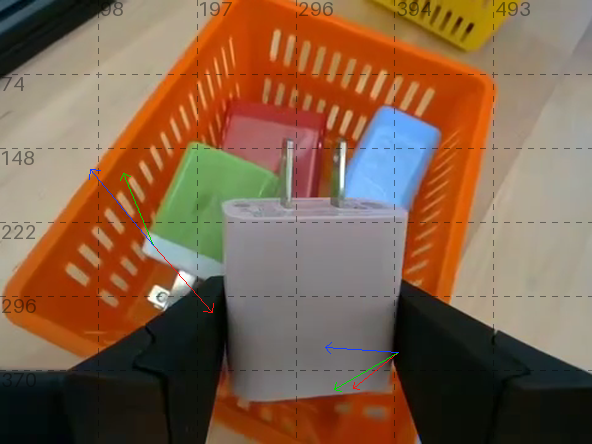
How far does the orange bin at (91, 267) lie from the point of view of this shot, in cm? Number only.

12.7

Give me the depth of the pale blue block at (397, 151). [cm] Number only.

15.2

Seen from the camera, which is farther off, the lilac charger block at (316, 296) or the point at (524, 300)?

point at (524, 300)

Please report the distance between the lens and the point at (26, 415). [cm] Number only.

3.4

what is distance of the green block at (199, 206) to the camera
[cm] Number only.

12.2

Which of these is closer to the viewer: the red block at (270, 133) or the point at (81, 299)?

point at (81, 299)

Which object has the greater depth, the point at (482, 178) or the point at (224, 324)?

point at (482, 178)

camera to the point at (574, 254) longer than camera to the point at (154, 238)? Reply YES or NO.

YES.

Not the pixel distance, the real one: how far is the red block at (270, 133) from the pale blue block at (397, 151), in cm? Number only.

5.3

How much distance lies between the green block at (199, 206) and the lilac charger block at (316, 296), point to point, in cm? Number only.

5.6

